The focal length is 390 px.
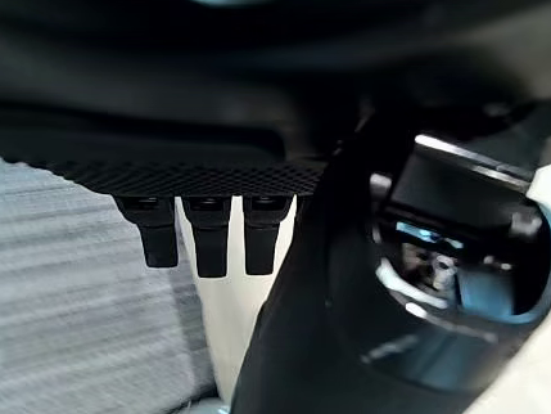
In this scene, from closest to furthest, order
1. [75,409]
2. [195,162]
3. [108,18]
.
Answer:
[108,18] < [195,162] < [75,409]

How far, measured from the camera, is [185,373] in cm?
63.8

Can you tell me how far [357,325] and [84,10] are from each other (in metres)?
0.053

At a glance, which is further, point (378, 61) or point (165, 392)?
point (165, 392)

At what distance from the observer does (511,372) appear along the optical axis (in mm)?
227

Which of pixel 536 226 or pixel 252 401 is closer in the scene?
pixel 536 226

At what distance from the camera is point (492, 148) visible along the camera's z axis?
5.8 centimetres

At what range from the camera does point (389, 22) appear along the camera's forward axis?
0.157 feet

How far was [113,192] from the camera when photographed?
0.085 metres

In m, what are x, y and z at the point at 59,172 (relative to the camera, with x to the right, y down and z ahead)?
(-0.041, -0.006, 0.071)

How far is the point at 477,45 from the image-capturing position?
0.051 meters

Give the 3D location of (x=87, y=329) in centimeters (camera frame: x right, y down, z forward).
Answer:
(-32.5, 21.2, 64.0)

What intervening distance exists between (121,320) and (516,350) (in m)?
0.702

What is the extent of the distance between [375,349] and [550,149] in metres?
0.042

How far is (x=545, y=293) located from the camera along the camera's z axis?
2.16 inches

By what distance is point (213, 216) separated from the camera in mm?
127

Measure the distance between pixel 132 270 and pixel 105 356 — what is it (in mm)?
159

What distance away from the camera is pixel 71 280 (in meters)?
0.676

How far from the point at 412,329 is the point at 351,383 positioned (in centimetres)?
1.5

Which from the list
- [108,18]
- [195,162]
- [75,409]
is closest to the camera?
[108,18]

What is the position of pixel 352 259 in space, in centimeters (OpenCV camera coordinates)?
(1.1, 0.8, 5.8)

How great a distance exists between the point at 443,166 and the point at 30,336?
2.436 feet

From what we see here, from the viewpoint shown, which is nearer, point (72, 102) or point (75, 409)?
point (72, 102)
